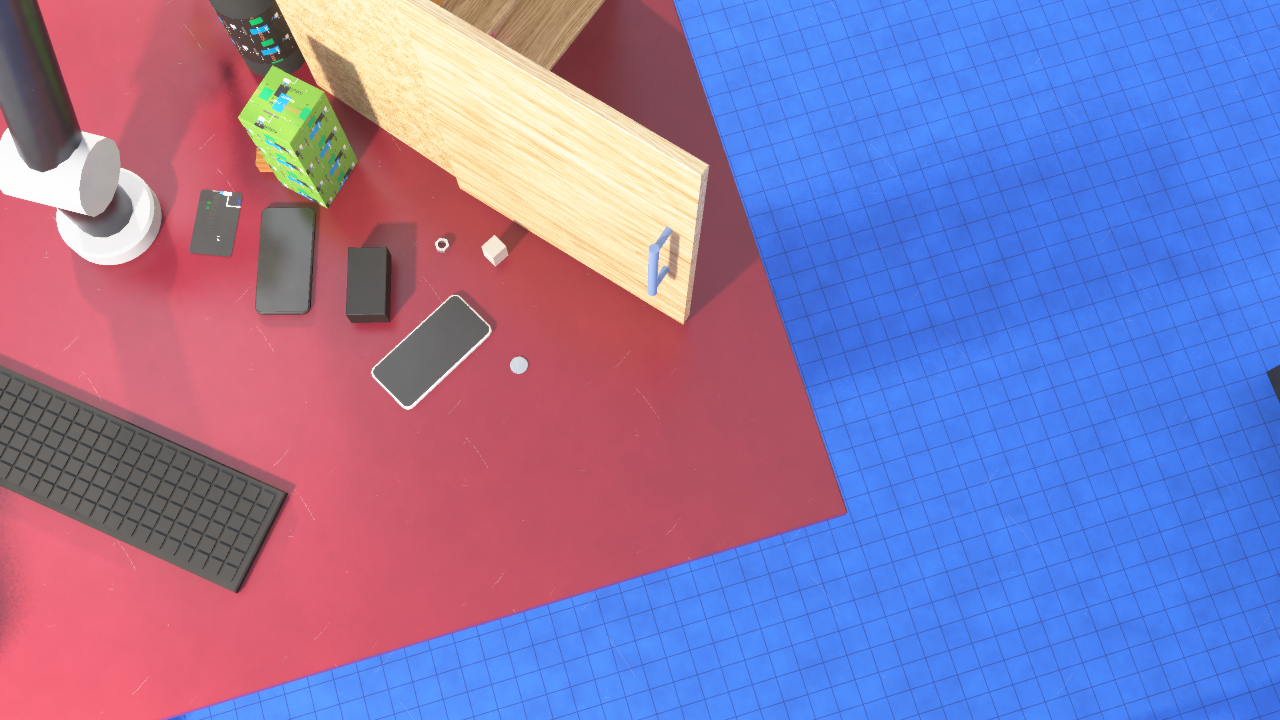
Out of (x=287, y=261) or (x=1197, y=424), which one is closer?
(x=287, y=261)

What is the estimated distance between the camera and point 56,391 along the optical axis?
1660 millimetres

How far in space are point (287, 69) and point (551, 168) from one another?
50.6 centimetres

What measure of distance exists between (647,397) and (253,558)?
0.51 m

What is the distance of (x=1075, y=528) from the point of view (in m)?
2.45

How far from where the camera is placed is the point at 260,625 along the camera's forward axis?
1603 mm

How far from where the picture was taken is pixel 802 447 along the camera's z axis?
166.0 cm

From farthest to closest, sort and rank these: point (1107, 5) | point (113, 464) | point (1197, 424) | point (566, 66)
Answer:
point (1107, 5)
point (1197, 424)
point (566, 66)
point (113, 464)

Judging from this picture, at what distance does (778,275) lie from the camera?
2572mm

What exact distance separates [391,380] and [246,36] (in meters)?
0.46

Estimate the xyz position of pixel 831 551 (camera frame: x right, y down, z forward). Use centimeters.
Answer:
(34.2, 34.2, 243.8)

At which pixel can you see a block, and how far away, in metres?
[494, 250], 1.689 metres

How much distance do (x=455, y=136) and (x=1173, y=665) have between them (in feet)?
5.31

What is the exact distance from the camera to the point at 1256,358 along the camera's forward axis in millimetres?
2534

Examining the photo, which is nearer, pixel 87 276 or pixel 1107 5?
pixel 87 276

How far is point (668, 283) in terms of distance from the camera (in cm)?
158.2

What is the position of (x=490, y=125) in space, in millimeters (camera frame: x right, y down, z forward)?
(-159, -250, 1457)

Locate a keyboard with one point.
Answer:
(132,482)

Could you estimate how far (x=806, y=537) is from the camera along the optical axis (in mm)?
2444
